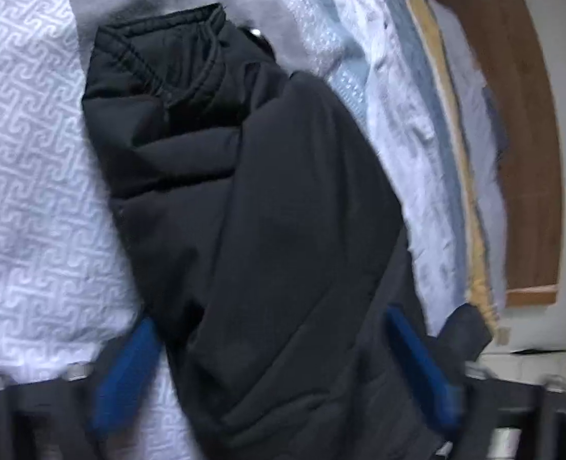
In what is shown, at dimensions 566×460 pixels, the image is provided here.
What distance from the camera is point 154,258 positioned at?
0.088m

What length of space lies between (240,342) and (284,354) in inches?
0.73

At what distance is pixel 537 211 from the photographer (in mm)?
1180

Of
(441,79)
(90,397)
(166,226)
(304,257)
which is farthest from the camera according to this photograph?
(441,79)

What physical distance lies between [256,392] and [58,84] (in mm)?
121

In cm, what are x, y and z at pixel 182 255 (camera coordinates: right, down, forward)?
(-2.9, 0.7, 8.8)

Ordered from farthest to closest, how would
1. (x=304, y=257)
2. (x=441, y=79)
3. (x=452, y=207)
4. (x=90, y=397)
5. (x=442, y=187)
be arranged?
(x=441, y=79) → (x=452, y=207) → (x=442, y=187) → (x=304, y=257) → (x=90, y=397)

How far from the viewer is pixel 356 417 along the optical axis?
0.429ft

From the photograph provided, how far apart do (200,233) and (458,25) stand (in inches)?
51.18

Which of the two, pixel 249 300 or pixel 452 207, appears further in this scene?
pixel 452 207

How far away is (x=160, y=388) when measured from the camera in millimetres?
102

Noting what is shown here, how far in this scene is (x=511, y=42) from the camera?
908 millimetres

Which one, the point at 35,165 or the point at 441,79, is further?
the point at 441,79

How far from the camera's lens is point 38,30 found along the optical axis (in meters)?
0.063

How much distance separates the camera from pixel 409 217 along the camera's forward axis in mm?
371

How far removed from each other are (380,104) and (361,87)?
75 millimetres

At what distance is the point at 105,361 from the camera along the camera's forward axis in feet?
0.250

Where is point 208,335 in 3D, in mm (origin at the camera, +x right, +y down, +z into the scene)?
(-22, 32, 90)

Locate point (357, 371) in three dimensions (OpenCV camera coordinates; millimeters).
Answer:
(33, 63, 129)

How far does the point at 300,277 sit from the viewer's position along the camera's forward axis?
0.357 ft

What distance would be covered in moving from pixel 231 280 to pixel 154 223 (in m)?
0.029

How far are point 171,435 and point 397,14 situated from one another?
2.280 feet

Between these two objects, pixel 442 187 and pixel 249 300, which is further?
pixel 442 187
